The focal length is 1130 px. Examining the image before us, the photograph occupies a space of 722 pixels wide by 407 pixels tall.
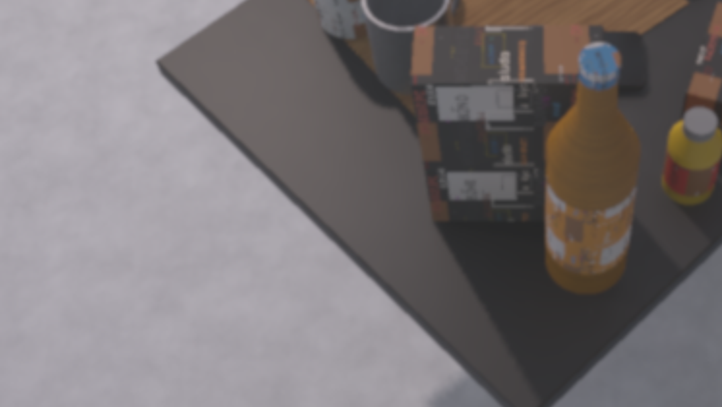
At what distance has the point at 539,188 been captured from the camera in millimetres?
1030

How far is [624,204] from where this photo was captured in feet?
2.993

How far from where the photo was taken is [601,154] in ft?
2.811

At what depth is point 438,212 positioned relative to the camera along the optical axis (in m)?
1.080

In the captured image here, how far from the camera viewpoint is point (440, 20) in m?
1.095

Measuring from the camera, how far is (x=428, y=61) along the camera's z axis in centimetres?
92.1

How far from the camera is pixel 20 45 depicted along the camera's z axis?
7.022ft
